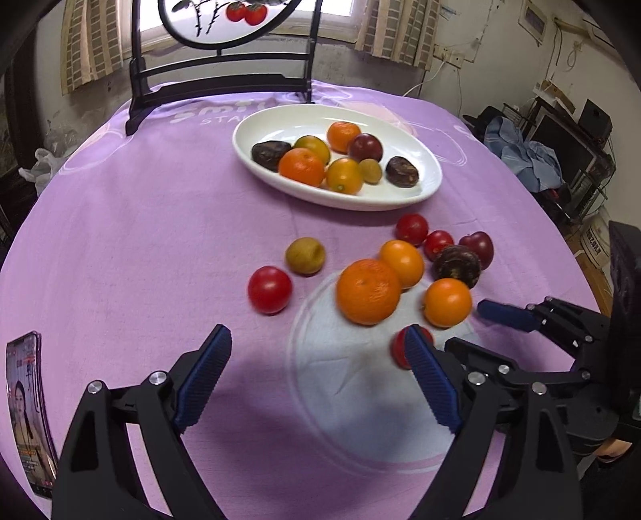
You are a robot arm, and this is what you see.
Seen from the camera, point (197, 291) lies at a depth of 16.4cm.
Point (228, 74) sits 76.9cm from the camera.
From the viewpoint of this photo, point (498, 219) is 27.9cm away.
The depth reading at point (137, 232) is 18.4cm.
